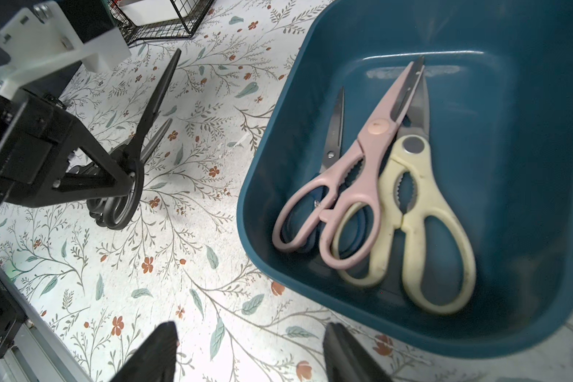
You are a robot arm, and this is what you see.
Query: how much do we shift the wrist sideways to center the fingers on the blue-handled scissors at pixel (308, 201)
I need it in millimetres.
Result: right by 49 millimetres
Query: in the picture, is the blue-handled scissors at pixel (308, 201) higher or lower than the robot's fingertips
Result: higher
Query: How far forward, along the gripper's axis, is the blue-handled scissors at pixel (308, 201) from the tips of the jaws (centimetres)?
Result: 13.5 centimetres
